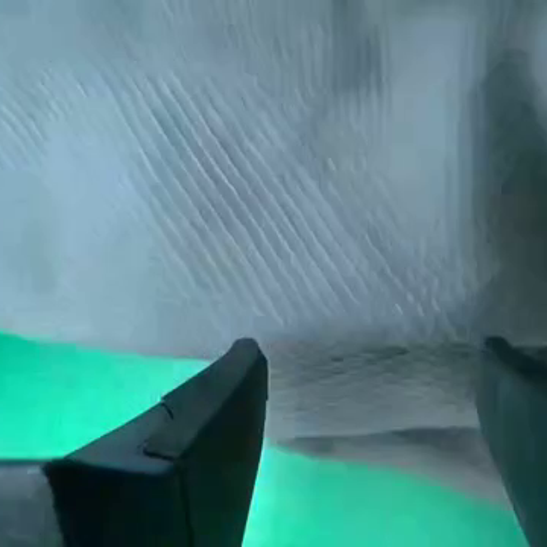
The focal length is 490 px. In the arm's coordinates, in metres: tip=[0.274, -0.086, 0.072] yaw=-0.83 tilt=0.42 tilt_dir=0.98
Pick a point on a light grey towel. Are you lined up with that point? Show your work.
Light grey towel: at (365, 181)
Going straight down, the gripper lands at: (369, 363)
Error right in the image: about 0.000 m
Error up in the image: about 0.040 m
Image right, in the arm's axes = (cos(yaw), sin(yaw)) = (cos(-0.83), sin(-0.83)) = (0.675, -0.738)
Image up, in the arm's axes = (-sin(yaw), cos(yaw)) = (0.738, 0.675)
Move = error right * image right + error up * image up = 0.000 * (0.675, -0.738) + 0.040 * (0.738, 0.675) = (0.030, 0.027) m
Target = tip + move = (0.274, -0.086) + (0.030, 0.027) = (0.304, -0.059) m
Distance to move = sqrt(0.030^2 + 0.027^2) = 0.040 m
Lined up (within 0.02 m)? 0.040 >= 0.02, so no
